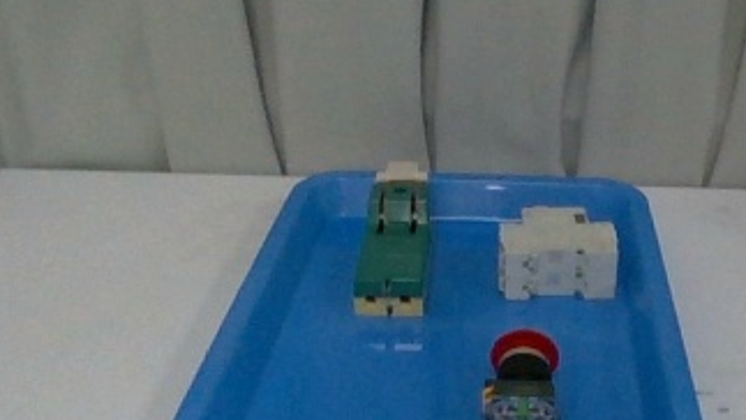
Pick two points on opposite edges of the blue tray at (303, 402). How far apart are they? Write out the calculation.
Actual size ~ 26.3 cm
Opposite edges: (226, 318), (683, 344)
Size in pixels = sqrt((683 - 226)**2 + (344 - 318)**2) = 458 px
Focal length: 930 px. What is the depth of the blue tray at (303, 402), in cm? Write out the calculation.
Distance from the camera = focal length * actual size / size in pixels = 930 * 26.3 / 458 = 53.4 cm
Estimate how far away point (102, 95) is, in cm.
71.8
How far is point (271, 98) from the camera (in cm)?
72.6
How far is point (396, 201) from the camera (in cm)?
64.4
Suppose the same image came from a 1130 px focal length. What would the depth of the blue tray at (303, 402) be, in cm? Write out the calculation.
Distance from the camera = focal length * actual size / size in pixels = 1130 * 26.3 / 458 = 64.9 cm
